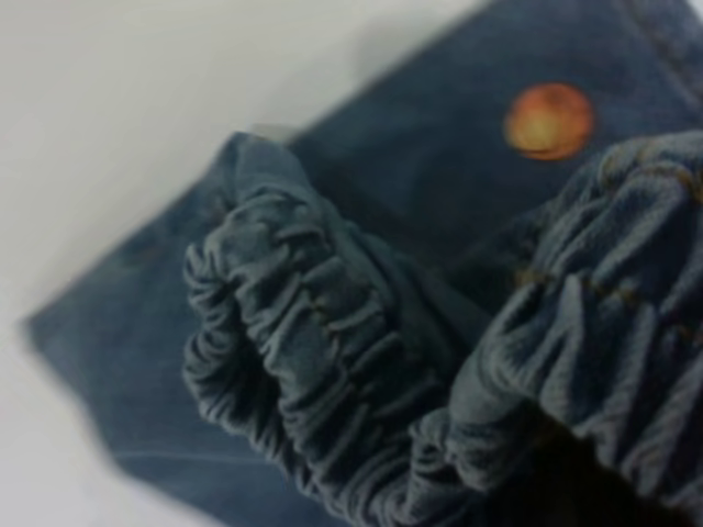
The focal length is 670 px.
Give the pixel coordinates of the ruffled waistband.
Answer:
(320, 340)

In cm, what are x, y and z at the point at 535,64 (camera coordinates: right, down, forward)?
(8.8, -10.4, 33.9)

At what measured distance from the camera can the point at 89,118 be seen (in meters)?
0.38

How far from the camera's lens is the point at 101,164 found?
0.38 metres

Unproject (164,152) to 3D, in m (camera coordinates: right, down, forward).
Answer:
(-0.108, -0.066, 0.374)

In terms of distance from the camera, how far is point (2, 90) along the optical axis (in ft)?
1.27

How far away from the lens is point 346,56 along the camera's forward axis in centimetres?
35.9

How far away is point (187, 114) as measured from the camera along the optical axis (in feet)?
1.22

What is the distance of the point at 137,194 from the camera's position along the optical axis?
0.38 metres

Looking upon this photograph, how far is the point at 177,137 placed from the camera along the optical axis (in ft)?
1.22

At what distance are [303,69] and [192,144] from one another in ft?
0.24

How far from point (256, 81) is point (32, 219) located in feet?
0.49

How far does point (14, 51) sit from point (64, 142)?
0.06 metres

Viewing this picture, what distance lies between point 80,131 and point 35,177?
0.123 ft

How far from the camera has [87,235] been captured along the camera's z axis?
1.248 ft
